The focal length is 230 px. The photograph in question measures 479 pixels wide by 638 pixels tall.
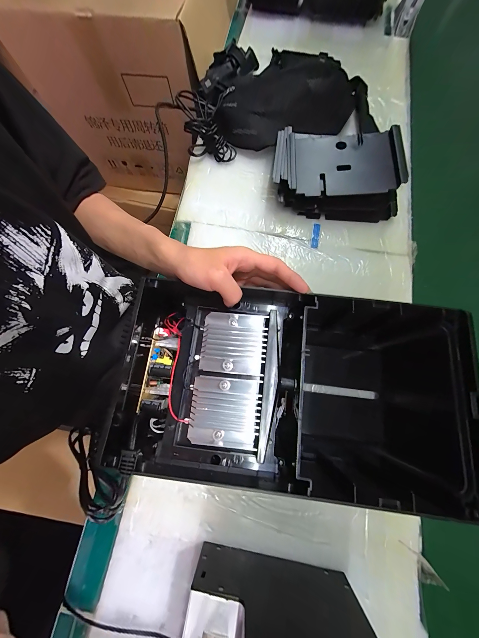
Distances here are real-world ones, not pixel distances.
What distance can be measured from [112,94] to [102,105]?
0.043 meters

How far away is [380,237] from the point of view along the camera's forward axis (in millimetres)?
417

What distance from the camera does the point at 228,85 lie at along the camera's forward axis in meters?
0.442

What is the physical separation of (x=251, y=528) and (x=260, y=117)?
0.661m

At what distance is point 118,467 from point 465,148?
1.320 metres

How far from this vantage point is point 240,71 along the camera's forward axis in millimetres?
490

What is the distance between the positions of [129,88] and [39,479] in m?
0.976

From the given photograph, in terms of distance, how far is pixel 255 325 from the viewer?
0.889 ft

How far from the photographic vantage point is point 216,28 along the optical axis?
0.658 m

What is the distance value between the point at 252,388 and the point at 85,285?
0.231 meters

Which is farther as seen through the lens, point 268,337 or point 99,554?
point 99,554

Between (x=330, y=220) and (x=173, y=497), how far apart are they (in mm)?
506

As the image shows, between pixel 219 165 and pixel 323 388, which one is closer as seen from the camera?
pixel 323 388

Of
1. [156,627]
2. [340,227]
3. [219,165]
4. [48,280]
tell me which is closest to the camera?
[48,280]

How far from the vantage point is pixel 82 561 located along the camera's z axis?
30.5cm

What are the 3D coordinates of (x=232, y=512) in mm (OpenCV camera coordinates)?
(-10, 260, 314)

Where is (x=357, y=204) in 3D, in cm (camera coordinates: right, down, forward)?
(20.1, -19.4, 39.9)

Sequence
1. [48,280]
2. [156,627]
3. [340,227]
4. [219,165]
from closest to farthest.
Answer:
1. [48,280]
2. [156,627]
3. [340,227]
4. [219,165]

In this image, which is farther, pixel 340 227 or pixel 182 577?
pixel 340 227

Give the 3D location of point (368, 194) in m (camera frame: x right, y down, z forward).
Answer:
(0.210, -0.202, 0.381)

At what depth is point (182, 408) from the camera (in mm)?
259

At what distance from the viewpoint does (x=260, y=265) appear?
254 millimetres

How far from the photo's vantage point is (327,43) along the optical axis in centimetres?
51.0
